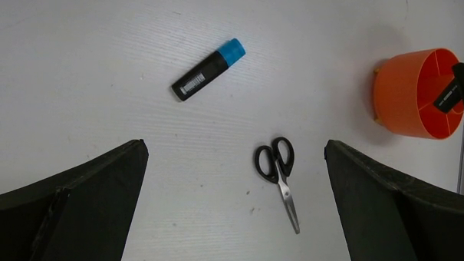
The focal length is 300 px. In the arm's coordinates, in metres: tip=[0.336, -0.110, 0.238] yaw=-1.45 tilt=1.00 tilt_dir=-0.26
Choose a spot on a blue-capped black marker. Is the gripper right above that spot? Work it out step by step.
Blue-capped black marker: at (222, 59)
Where the gripper would land: (147, 129)
Error right in the picture ≈ 0.089 m
Error up in the picture ≈ 0.086 m
Picture right, in the arm's axes = (cos(yaw), sin(yaw)) = (cos(-1.45), sin(-1.45)) = (0.121, -0.993)
Picture up, in the arm's axes = (-sin(yaw), cos(yaw)) = (0.993, 0.121)
Move = error right × picture right + error up × picture up = 0.089 × (0.121, -0.993) + 0.086 × (0.993, 0.121) = (0.096, -0.078) m
Target = tip + move = (0.336, -0.110) + (0.096, -0.078) = (0.432, -0.188) m
Distance to move = √(0.096² + (-0.078)²) = 0.124 m
Lined up (within 0.02 m)? 0.124 ≥ 0.02, so no
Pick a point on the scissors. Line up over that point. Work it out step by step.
Scissors: at (280, 168)
Where the gripper would land: (147, 129)
Error right in the picture ≈ 0.187 m
Error up in the picture ≈ -0.062 m
Picture right, in the arm's axes = (cos(yaw), sin(yaw)) = (cos(-1.45), sin(-1.45)) = (0.121, -0.993)
Picture up, in the arm's axes = (-sin(yaw), cos(yaw)) = (0.993, 0.121)
Move = error right × picture right + error up × picture up = 0.187 × (0.121, -0.993) + (-0.062) × (0.993, 0.121) = (-0.039, -0.193) m
Target = tip + move = (0.336, -0.110) + (-0.039, -0.193) = (0.297, -0.303) m
Distance to move = √((-0.039)² + (-0.193)²) = 0.197 m
Lined up to begin with (within 0.02 m)? 0.197 ≥ 0.02, so no
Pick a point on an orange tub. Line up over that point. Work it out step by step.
Orange tub: at (411, 80)
Where the gripper would land: (147, 129)
Error right in the picture ≈ 0.373 m
Error up in the picture ≈ 0.067 m
Picture right, in the arm's axes = (cos(yaw), sin(yaw)) = (cos(-1.45), sin(-1.45)) = (0.121, -0.993)
Picture up, in the arm's axes = (-sin(yaw), cos(yaw)) = (0.993, 0.121)
Move = error right × picture right + error up × picture up = 0.373 × (0.121, -0.993) + 0.067 × (0.993, 0.121) = (0.112, -0.362) m
Target = tip + move = (0.336, -0.110) + (0.112, -0.362) = (0.448, -0.472) m
Distance to move = √(0.112² + (-0.362)²) = 0.379 m
Lined up to begin with (within 0.02 m)? 0.379 ≥ 0.02, so no
